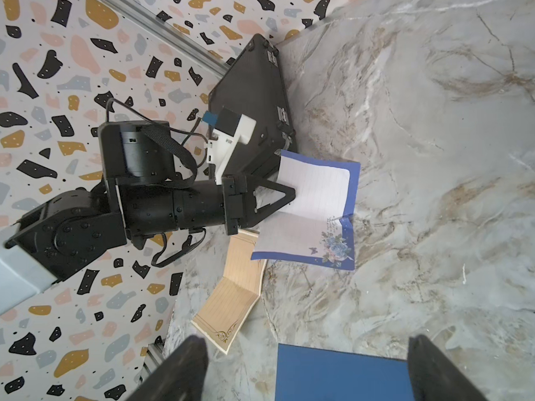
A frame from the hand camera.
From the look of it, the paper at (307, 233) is 15.0 inches from the camera.
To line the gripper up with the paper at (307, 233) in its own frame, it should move 0.2 inches to the left and 5.1 inches down.
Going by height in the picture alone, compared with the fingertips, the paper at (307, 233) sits higher.
